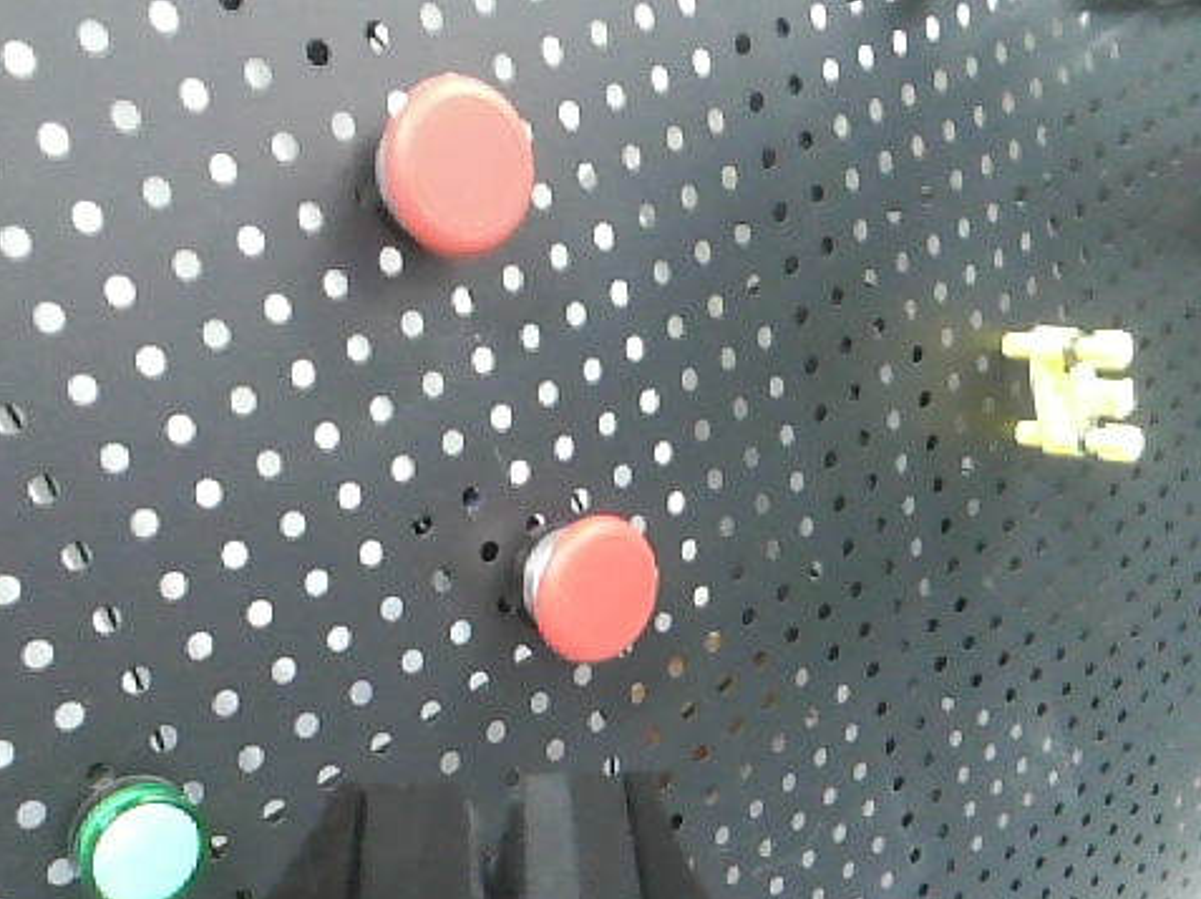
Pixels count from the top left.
Give your best guess for how wide the red button at 454,154 is. A rough figure will do. Answer in a sentence.
Answer:
Side to side, the width of the red button at 454,154 is about 37 mm.
